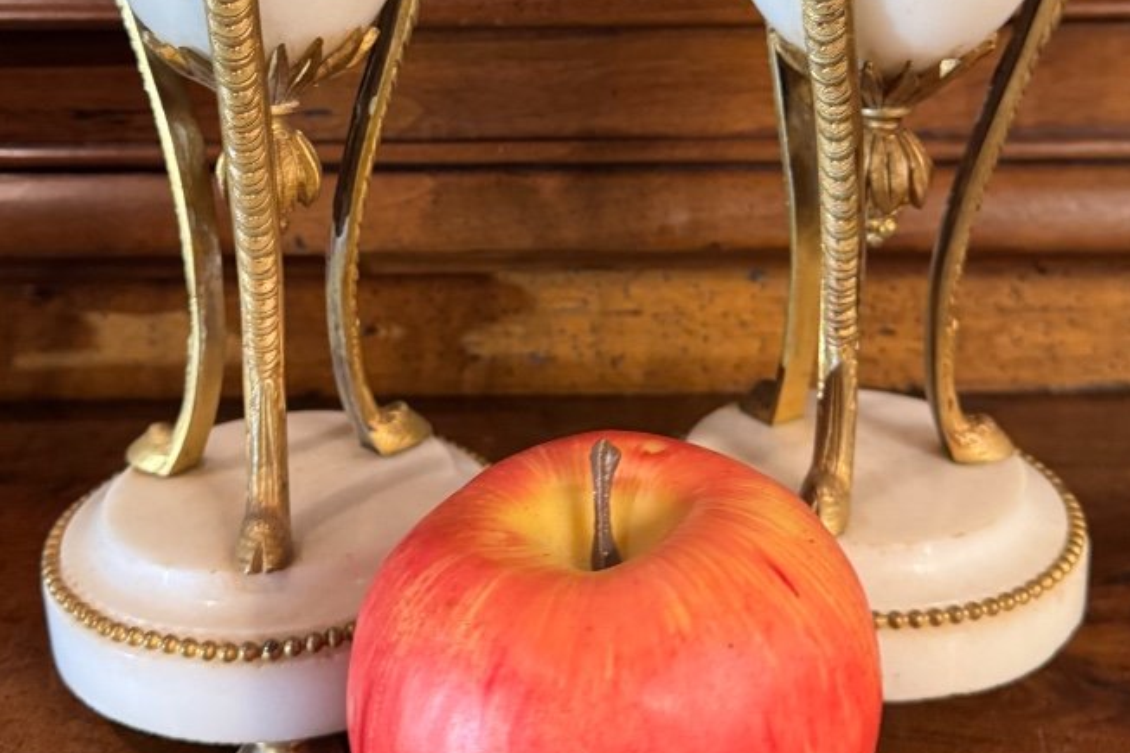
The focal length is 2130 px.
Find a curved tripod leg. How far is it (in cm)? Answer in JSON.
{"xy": [834, 132], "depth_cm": 36.6}
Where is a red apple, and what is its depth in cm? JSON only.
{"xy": [615, 712], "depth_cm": 29.8}
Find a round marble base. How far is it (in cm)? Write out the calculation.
Location: (220, 618)
Endpoints: (63, 675), (473, 456)
Apparent size = √((473 - 63)² + (675 - 456)²) = 465 px
Actual size ≈ 8.2 cm
Depth = focal length × actual size / apparent size = 2130 × 8.2 / 465 = 37.6 cm
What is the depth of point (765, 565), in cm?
31.3
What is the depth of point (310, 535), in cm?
38.3
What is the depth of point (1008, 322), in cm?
50.2
